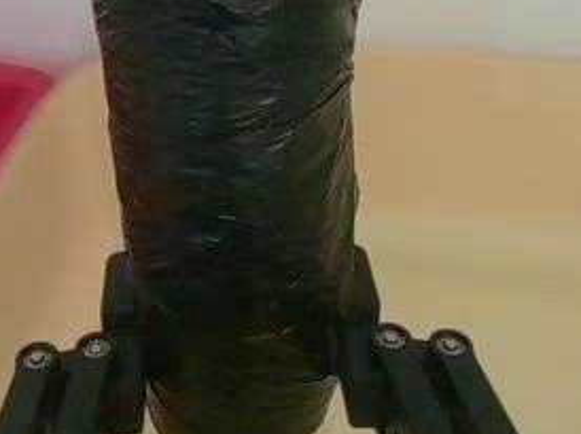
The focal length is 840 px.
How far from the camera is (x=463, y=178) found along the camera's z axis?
1.076 feet

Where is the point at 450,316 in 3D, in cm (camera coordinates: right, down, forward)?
(5.7, 3.5, 31.6)

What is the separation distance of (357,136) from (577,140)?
7.8 cm

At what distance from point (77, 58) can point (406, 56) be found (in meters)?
0.127

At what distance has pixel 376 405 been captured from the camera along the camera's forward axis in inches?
5.99

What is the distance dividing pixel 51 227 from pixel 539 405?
0.173 metres

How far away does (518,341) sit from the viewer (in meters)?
0.309

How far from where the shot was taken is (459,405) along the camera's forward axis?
14.6cm

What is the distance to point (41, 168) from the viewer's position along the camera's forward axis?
27.2cm

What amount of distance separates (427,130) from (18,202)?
0.492ft

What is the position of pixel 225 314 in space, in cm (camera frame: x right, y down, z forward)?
(-1.1, 1.7, 14.8)

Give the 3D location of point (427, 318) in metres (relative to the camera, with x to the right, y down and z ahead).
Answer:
(0.048, 0.036, 0.315)

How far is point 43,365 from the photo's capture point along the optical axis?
0.481 feet

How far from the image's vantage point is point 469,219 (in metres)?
0.339

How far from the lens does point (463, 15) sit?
295mm

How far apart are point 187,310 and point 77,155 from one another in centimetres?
16.1

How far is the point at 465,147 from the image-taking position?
0.318 meters
